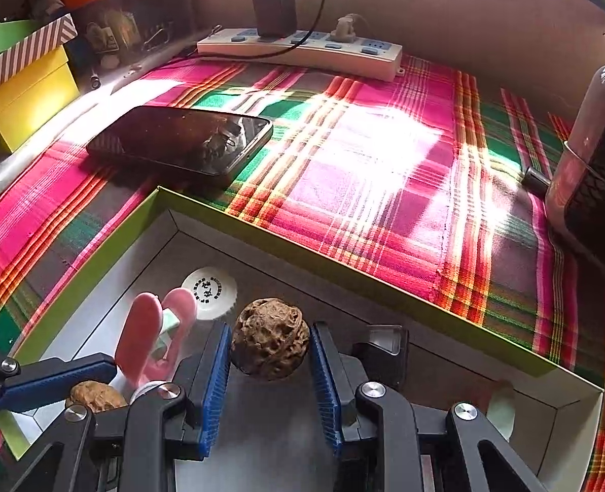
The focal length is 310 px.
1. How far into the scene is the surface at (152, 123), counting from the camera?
23.2cm
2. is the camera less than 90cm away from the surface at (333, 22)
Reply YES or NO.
YES
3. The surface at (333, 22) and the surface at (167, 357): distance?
49.3cm
